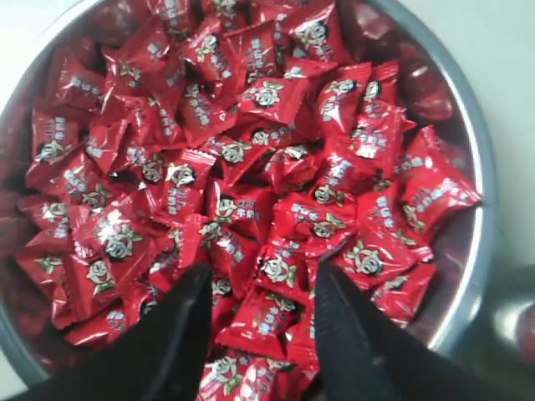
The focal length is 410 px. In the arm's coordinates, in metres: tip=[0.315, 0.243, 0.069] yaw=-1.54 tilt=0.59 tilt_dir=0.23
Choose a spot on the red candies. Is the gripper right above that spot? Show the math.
Red candies: at (250, 166)
Going straight down, the gripper lands at: (280, 286)
Gap right in the image ≈ -0.016 m
Gap up in the image ≈ 0.057 m
Image right, in the arm's axes = (cos(yaw), sin(yaw)) = (cos(-1.54), sin(-1.54)) = (0.031, -1.000)
Image up, in the arm's axes = (-sin(yaw), cos(yaw)) = (1.000, 0.031)
Move = gap right · image right + gap up · image up = -0.016 · (0.031, -1.000) + 0.057 · (1.000, 0.031) = (0.057, 0.018) m
New position = tip + move = (0.315, 0.243) + (0.057, 0.018) = (0.372, 0.261) m
Distance to move = √(0.057² + 0.018²) = 0.060 m
Lined up (within 0.02 m)? 0.060 ≥ 0.02, so no
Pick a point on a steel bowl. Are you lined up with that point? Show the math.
Steel bowl: at (480, 166)
Going straight down, the gripper lands at: (280, 286)
Gap right in the image ≈ 0.084 m
Gap up in the image ≈ 0.050 m
Image right, in the arm's axes = (cos(yaw), sin(yaw)) = (cos(-1.54), sin(-1.54)) = (0.031, -1.000)
Image up, in the arm's axes = (-sin(yaw), cos(yaw)) = (1.000, 0.031)
Move = gap right · image right + gap up · image up = 0.084 · (0.031, -1.000) + 0.050 · (1.000, 0.031) = (0.053, -0.082) m
New position = tip + move = (0.315, 0.243) + (0.053, -0.082) = (0.368, 0.161) m
Distance to move = √(0.053² + (-0.082)²) = 0.098 m
Lined up (within 0.02 m)? 0.098 ≥ 0.02, so no
